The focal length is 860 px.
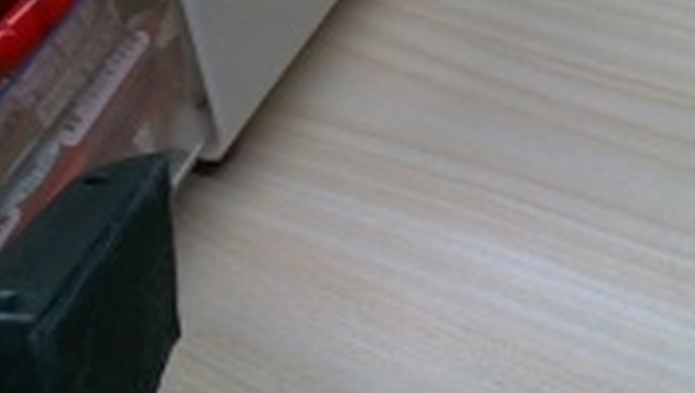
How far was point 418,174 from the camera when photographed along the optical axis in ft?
0.675

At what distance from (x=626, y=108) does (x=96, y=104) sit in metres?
0.133

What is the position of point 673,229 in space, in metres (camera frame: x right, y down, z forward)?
(0.074, 0.007, 0.193)

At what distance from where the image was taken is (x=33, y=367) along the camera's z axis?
2.60 inches

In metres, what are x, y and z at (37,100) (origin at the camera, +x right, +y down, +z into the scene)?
(-0.049, -0.015, 0.135)

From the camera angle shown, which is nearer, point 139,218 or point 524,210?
point 139,218

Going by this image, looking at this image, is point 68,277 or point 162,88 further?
point 162,88

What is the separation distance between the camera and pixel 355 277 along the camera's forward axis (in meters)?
0.190

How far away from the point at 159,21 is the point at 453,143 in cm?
8.5

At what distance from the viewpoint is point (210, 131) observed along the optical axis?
183 mm

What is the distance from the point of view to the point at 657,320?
0.180 meters

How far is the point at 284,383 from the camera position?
0.176 m

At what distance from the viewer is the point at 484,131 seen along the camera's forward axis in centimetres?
21.3

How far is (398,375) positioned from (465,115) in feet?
0.238

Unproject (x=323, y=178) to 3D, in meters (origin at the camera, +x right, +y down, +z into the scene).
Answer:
(-0.006, -0.005, 0.207)

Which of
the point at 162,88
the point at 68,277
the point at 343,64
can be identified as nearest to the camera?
the point at 68,277

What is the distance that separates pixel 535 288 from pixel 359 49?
0.085 meters

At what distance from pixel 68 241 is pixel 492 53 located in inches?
6.71

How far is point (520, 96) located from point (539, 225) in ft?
0.134

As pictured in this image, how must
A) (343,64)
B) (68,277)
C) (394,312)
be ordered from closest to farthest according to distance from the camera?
(68,277) → (394,312) → (343,64)

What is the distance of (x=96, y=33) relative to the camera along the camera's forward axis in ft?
0.460

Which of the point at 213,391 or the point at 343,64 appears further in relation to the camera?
the point at 343,64

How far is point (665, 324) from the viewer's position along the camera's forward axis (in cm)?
17.9
